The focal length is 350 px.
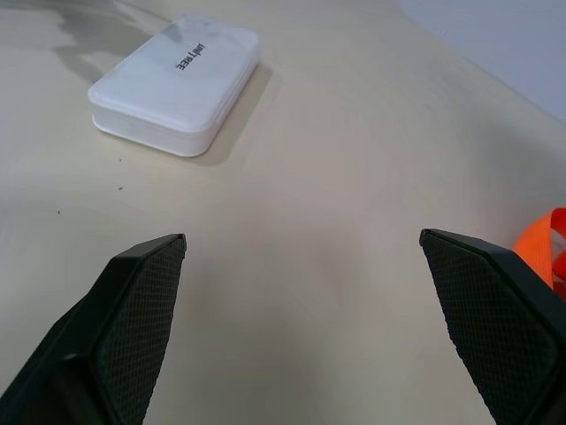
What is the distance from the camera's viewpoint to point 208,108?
0.696ft

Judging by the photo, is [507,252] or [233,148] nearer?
[507,252]

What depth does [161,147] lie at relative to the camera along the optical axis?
213 millimetres

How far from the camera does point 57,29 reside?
0.267m

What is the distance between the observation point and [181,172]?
0.213 metres

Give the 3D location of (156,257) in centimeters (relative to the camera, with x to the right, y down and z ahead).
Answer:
(-2.8, 1.0, 8.0)

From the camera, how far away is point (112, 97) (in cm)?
19.5

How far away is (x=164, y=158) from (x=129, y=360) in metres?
0.170

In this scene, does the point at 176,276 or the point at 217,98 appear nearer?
the point at 176,276

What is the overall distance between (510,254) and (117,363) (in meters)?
0.080

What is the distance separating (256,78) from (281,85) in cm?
2.3

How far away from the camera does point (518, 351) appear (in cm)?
6.2

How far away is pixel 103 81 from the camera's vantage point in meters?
0.201

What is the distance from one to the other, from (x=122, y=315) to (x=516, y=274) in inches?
2.95

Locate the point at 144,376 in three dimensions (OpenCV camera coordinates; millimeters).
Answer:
(-27, 34, 71)

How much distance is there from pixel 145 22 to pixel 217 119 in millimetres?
162

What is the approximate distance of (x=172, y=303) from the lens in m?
0.093

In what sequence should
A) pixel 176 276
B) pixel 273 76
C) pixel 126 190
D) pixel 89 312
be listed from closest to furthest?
pixel 89 312
pixel 176 276
pixel 126 190
pixel 273 76

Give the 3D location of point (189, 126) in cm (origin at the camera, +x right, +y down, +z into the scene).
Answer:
(-5.1, -4.9, 20.0)

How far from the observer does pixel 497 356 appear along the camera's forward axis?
6.8 centimetres

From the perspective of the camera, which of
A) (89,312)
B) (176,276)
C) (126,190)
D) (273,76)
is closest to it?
(89,312)

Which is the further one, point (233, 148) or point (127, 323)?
point (233, 148)

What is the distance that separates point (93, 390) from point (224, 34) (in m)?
0.279
